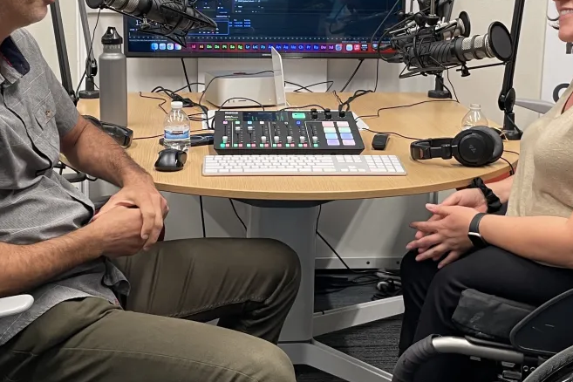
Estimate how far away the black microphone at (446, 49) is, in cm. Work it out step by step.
Opposite edges: (382, 55), (510, 35)
Real size across the view ≈ 31.0 cm
Size in pixels = √((510 − 382)² + (55 − 35)²) = 130 px
Focal length ≈ 780 px
Depth = focal length × real size ÷ size in pixels = 780 × 31.0 ÷ 130 = 186.0 cm
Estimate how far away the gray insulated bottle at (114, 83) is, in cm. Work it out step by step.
Opposite edges: (112, 26), (113, 125)
Real size across the view ≈ 24.9 cm
Size in pixels = √((113 − 112)² + (125 − 26)²) = 99 px
Depth = focal length × real size ÷ size in pixels = 780 × 24.9 ÷ 99 = 196.2 cm
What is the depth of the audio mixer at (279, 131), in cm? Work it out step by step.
Opposite edges: (214, 131), (359, 131)
Real size across the view ≈ 34.9 cm
Size in pixels = 359 − 214 = 145 px
Depth = focal length × real size ÷ size in pixels = 780 × 34.9 ÷ 145 = 187.7 cm
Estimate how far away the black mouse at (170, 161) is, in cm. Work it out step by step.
Opposite edges: (155, 161), (185, 161)
Real size across the view ≈ 6.7 cm
Size in pixels = 185 − 155 = 30 px
Depth = focal length × real size ÷ size in pixels = 780 × 6.7 ÷ 30 = 174.2 cm
